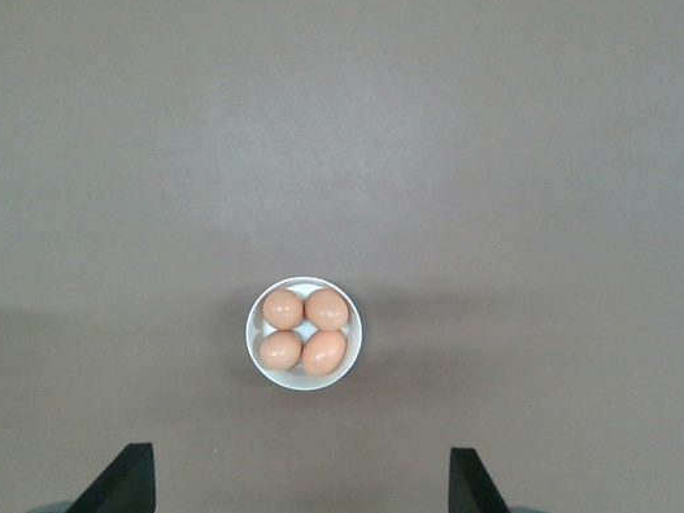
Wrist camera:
distance the spot at x=539, y=290 and the spot at x=448, y=287
(a) 104 mm
(b) 221 mm

(a)

What's the camera's distance to the spot at x=9, y=121?
(a) 537 mm
(b) 870 mm
(c) 1409 mm

(a)

Would you say the spot at x=539, y=290 sits under 400 mm away from the camera?
(a) No
(b) Yes

(a)

Tell me how far into the scene the spot at x=344, y=38 sits, measured from the camera.
(a) 1151 mm
(b) 254 mm
(c) 541 mm

(c)

Based on this photo, what's the distance between the spot at x=104, y=231 and the spot at x=344, y=38?
(a) 155 mm
(b) 33 mm
(c) 333 mm
(d) 72 mm

(c)

